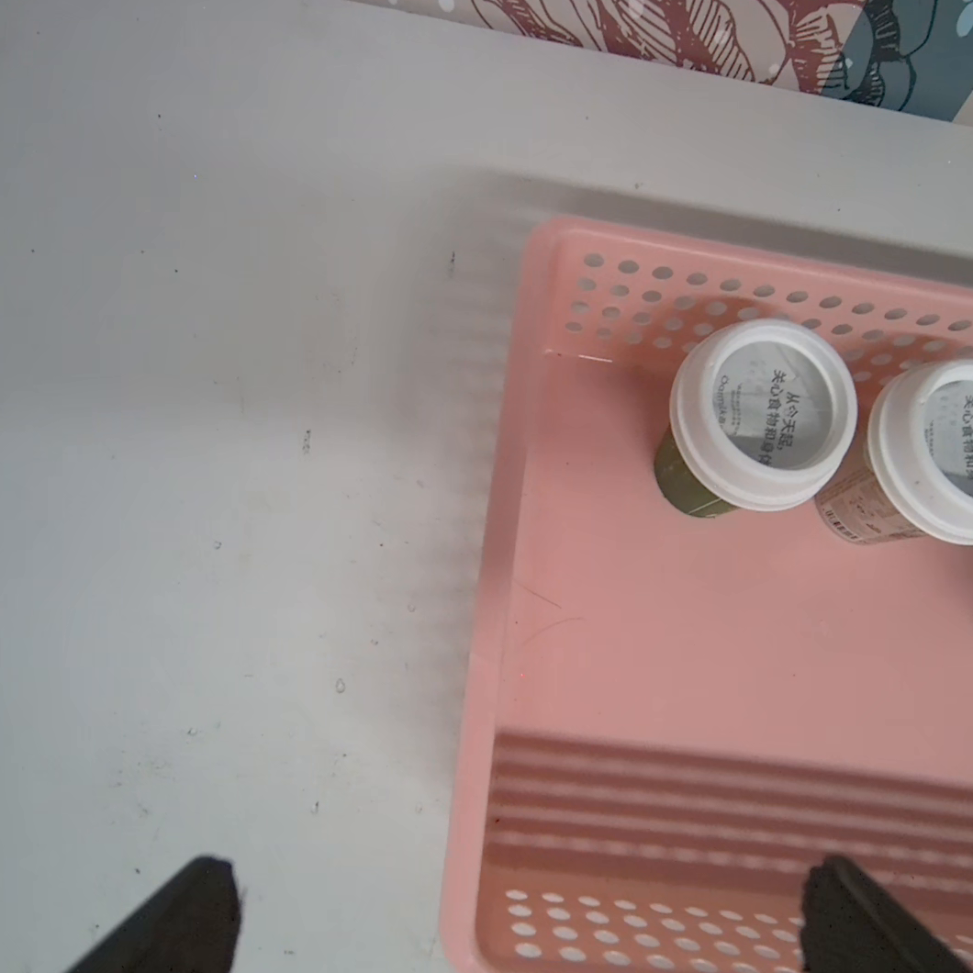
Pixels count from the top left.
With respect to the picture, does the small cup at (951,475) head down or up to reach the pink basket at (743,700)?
down
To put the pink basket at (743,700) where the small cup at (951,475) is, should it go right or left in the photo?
right
